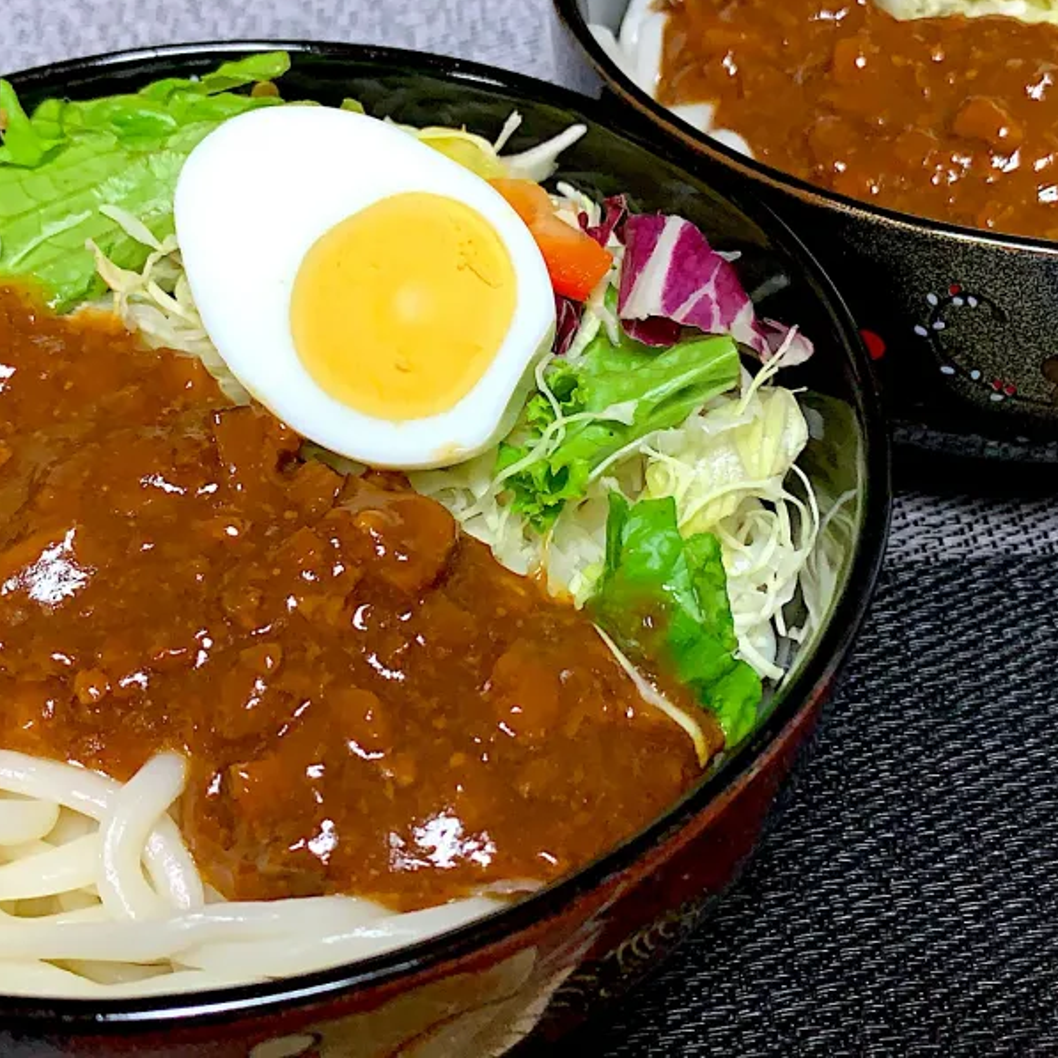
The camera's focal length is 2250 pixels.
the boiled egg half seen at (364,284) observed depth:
29 cm
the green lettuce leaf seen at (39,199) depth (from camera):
31 cm
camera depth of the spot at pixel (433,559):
27 cm
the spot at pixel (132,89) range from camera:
32 cm
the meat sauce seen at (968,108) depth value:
32 cm
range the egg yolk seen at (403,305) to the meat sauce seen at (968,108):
9 cm
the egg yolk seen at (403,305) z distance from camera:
29 cm
